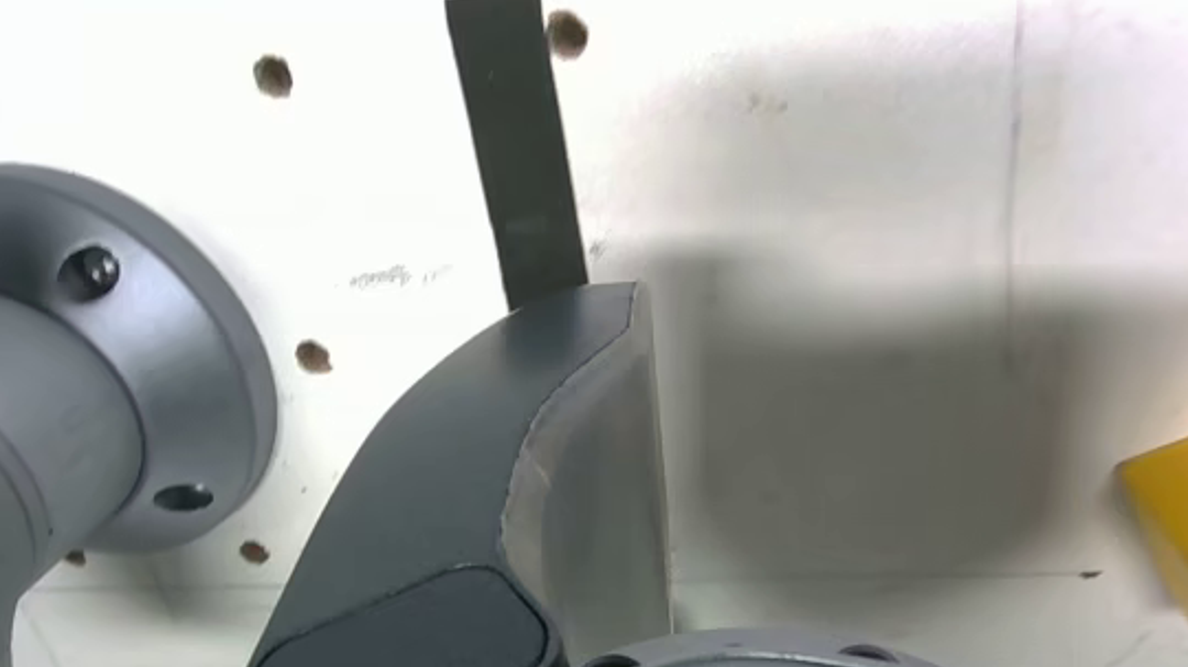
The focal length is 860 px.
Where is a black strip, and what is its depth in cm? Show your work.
Position in the image: (498, 27)
Edge pixels: (479, 154), (561, 140)
Size in the image = sqrt((561 - 479)^2 + (154 - 140)^2) = 83 px
Real size ≈ 1.8 cm
Distance from the camera = focal length * real size / size in the image = 860 * 1.8 / 83 = 18.7 cm
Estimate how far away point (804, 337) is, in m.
0.196
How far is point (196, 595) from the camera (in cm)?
25.4
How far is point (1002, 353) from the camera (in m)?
0.193
